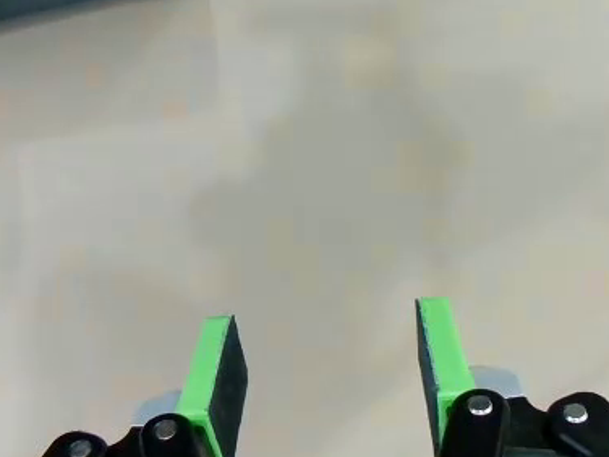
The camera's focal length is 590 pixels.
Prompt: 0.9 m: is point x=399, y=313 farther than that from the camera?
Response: no

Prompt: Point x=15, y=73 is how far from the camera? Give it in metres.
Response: 0.325

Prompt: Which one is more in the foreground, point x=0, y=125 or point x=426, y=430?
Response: point x=0, y=125

